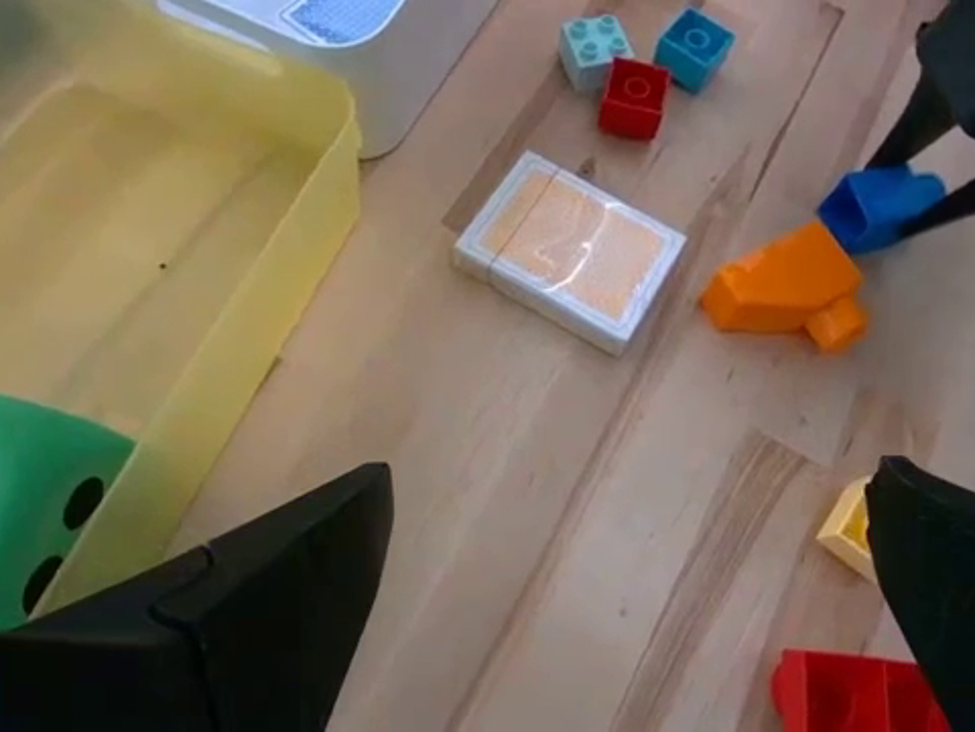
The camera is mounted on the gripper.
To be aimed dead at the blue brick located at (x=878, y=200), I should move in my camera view up.
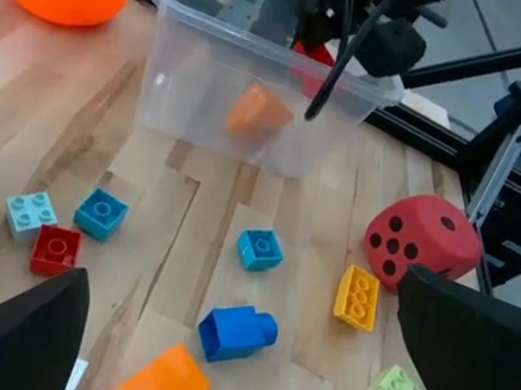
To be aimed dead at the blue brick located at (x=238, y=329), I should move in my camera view down.
